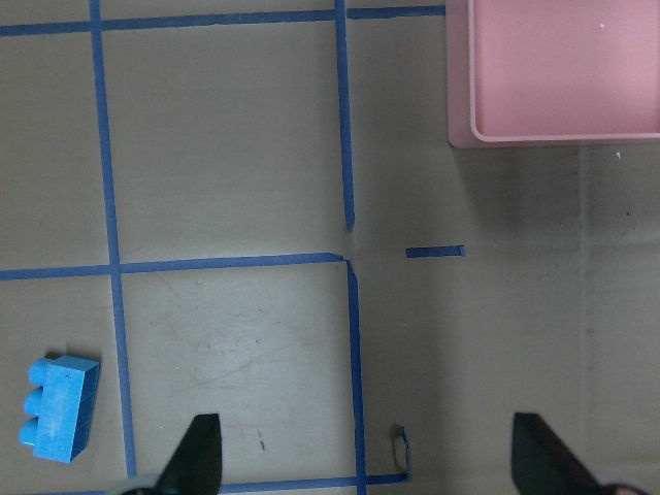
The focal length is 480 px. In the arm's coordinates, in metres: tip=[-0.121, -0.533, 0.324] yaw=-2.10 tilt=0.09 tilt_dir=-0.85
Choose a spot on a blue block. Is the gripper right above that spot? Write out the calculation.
Blue block: at (60, 404)
Where the gripper would land: (338, 296)
Offset right in the picture ≈ -0.273 m
Offset up in the picture ≈ -0.096 m
Picture right, in the arm's axes = (cos(yaw), sin(yaw)) = (cos(-2.10), sin(-2.10)) = (-0.505, -0.863)
Picture up, in the arm's axes = (-sin(yaw), cos(yaw)) = (0.863, -0.505)
Move = offset right × picture right + offset up × picture up = -0.273 × (-0.505, -0.863) + (-0.096) × (0.863, -0.505) = (0.055, 0.284) m
New position = tip + move = (-0.121, -0.533) + (0.055, 0.284) = (-0.066, -0.249) m
Length of the move = √(0.055² + 0.284²) = 0.289 m
Lined up (within 0.02 m)? 0.289 ≥ 0.02, so no
